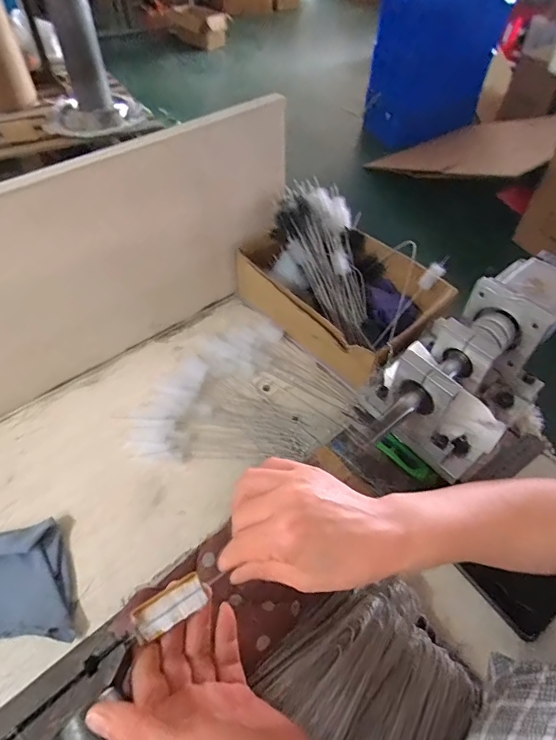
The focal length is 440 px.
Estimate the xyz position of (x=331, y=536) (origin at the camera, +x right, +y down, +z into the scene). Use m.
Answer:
(0.034, 0.104, 0.280)

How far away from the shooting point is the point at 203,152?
55.8cm

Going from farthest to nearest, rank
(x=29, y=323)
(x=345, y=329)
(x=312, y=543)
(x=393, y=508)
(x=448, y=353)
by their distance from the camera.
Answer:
(x=345, y=329), (x=29, y=323), (x=448, y=353), (x=393, y=508), (x=312, y=543)

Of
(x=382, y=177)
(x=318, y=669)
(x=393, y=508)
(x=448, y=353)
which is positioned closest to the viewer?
(x=393, y=508)

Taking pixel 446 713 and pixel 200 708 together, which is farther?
pixel 446 713

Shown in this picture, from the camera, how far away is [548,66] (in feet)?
6.921

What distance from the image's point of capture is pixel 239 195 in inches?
24.40

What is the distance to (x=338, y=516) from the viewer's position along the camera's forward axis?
287mm

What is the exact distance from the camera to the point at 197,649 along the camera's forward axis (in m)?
0.313

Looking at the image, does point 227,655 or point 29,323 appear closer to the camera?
point 227,655

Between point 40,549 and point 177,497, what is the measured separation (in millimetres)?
144

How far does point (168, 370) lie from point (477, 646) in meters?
0.481

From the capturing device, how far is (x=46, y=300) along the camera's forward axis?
55.4cm

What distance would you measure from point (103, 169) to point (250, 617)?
1.681 ft

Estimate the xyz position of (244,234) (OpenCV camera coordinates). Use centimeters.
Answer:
(-5.1, -20.8, 66.0)

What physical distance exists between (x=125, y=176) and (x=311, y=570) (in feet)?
1.634

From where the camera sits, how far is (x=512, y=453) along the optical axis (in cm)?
55.1

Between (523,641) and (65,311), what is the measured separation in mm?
630

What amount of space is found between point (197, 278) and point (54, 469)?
32.6 centimetres

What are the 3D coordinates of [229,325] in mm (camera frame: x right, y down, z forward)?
(-73, -68, 664)

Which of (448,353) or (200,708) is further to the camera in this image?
(448,353)

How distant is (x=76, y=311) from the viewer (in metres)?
0.588

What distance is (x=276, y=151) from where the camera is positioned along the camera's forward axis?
0.600 m
